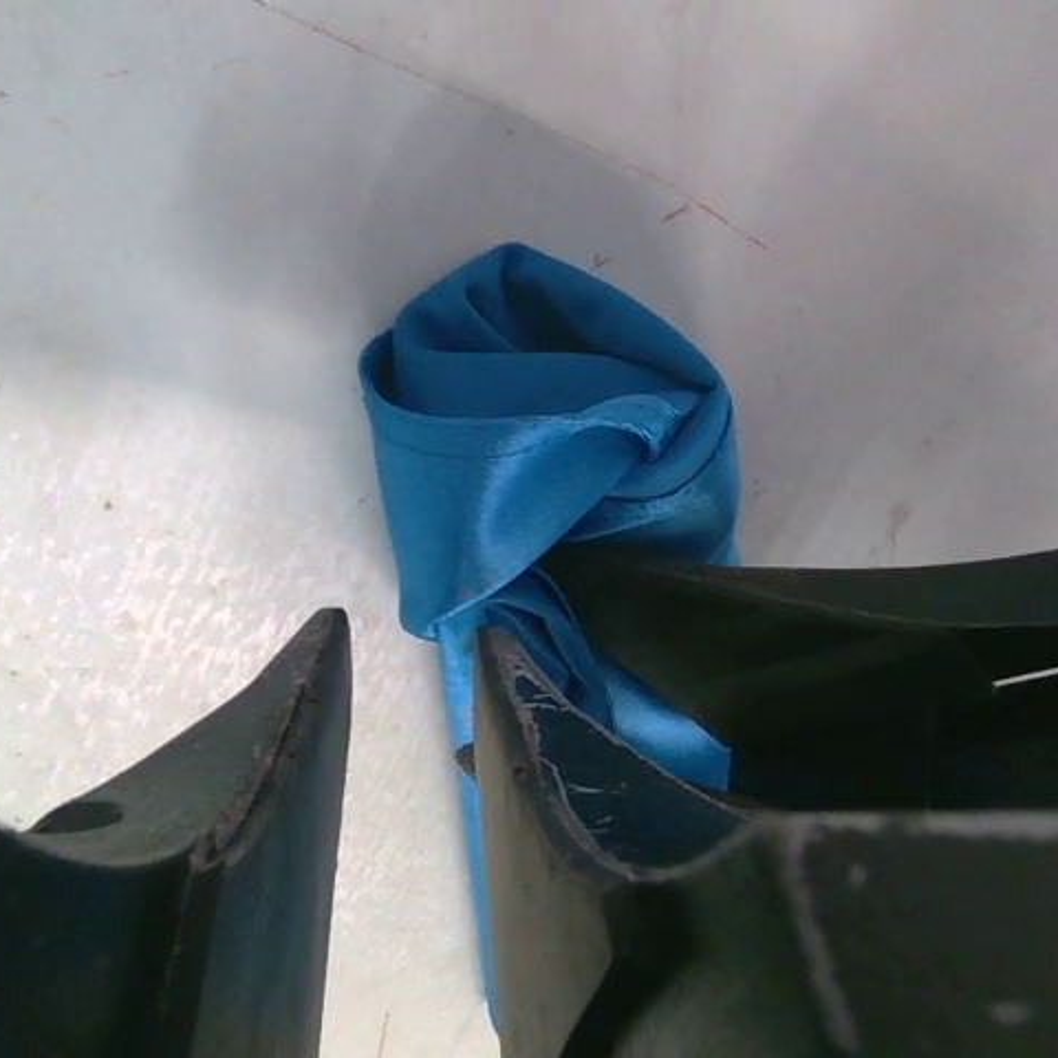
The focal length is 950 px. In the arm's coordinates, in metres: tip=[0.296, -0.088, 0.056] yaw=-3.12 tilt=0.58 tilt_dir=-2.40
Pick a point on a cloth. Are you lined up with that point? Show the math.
Cloth: pixel (549, 406)
Going straight down, the gripper lands at: (299, 516)
Gap right in the image: about 0.036 m
Gap up in the image: about 0.028 m
Image right, in the arm's axes = (cos(yaw), sin(yaw)) = (cos(-3.12), sin(-3.12)) = (-1.000, -0.022)
Image up, in the arm's axes = (-sin(yaw), cos(yaw)) = (0.022, -1.000)
Move = gap right * image right + gap up * image up = 0.036 * (-1.000, -0.022) + 0.028 * (0.022, -1.000) = (-0.035, -0.029) m
New position = tip + move = (0.296, -0.088) + (-0.035, -0.029) = (0.261, -0.117) m
Distance to move = sqrt((-0.035)^2 + (-0.029)^2) = 0.045 m
Lined up (within 0.02 m)? 0.045 >= 0.02, so no
